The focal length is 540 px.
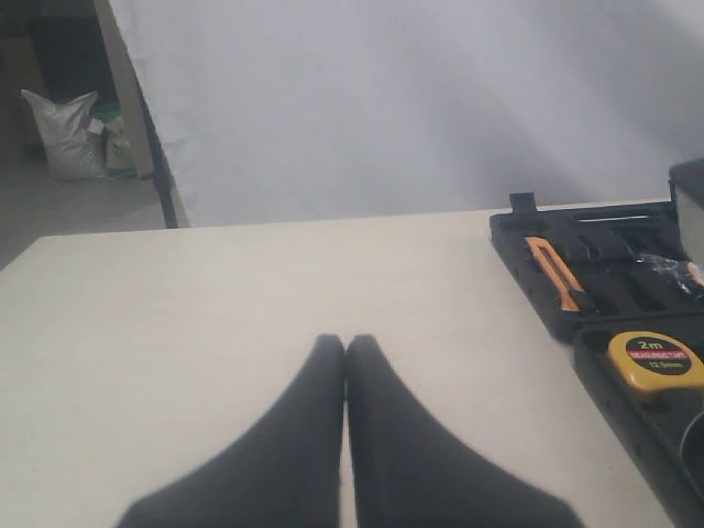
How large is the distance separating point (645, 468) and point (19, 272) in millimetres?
611

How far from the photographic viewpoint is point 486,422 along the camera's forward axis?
368 millimetres

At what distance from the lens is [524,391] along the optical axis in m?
0.377

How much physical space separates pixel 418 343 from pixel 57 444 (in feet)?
0.989

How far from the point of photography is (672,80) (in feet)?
1.907

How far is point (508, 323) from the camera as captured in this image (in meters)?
0.428

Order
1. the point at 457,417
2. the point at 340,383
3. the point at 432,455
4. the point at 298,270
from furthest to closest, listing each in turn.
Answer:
1. the point at 298,270
2. the point at 457,417
3. the point at 340,383
4. the point at 432,455

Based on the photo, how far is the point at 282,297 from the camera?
50.1 cm

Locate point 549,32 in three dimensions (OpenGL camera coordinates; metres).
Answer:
(0.207, 0.215, -0.566)

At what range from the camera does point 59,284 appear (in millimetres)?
572

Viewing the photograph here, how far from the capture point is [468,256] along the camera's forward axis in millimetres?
517

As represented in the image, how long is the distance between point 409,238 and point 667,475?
314 millimetres

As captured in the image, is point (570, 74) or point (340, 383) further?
point (570, 74)

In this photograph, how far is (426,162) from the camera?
2.324 feet

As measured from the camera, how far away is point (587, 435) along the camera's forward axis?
1.127 ft

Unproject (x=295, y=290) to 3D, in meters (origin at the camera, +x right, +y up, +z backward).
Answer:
(-0.051, -0.048, -0.505)

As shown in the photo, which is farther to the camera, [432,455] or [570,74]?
[570,74]

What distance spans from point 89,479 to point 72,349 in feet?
0.414

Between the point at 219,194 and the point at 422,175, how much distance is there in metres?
0.313

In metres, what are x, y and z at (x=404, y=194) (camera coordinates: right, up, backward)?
(0.076, 0.064, -0.756)

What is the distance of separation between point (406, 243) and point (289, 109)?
253mm

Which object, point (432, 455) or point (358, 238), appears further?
point (358, 238)

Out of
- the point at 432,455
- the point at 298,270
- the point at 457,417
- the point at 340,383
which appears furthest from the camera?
the point at 298,270
